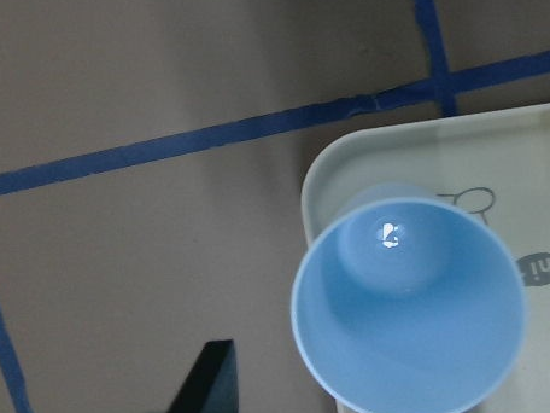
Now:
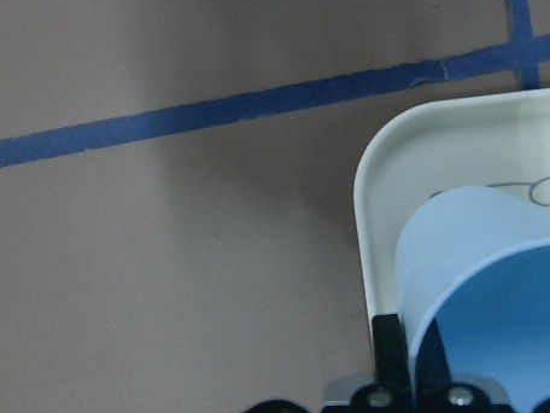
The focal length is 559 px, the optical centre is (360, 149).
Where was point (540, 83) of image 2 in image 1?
[457, 111]
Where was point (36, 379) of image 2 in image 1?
[57, 358]
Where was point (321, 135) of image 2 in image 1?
[276, 159]
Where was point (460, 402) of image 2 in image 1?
on the gripper
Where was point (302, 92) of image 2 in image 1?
[259, 124]
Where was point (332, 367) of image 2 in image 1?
hidden
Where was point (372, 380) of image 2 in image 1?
on the gripper
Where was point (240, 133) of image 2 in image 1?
[211, 158]
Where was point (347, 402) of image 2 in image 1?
on the gripper
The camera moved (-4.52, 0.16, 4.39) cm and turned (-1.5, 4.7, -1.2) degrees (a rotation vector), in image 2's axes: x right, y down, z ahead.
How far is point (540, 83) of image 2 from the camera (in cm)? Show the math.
In image 1: (457, 111)
Lens distortion: small
With the camera's turn undone = (457, 111) rotated by (1.5, -4.7, 1.2) degrees = (411, 98)
Shift in x = 411 - 540 = -129 px
Pixels from centre = 411 - 360 = 51 px
Depth = (focal length * move right - pixels from centre * move ahead) / shift = (559 * (-4.52) - 51 * 4.39) / (-129) = (-2526.68 - 223.89) / (-129) = -2750.57 / (-129) = 21.3 cm
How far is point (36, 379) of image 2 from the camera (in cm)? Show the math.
In image 1: (57, 358)
Lens distortion: small
With the camera's turn undone = (57, 358) rotated by (1.5, -4.7, 1.2) degrees = (-6, 344)
Shift in x = -6 - 36 = -42 px
Pixels from centre = -6 - 360 = -366 px
Depth = (focal length * move right - pixels from centre * move ahead) / shift = (559 * (-4.52) - (-366) * 4.39) / (-42) = (-2526.68 - (-1606.74)) / (-42) = -919.94 / (-42) = 21.9 cm
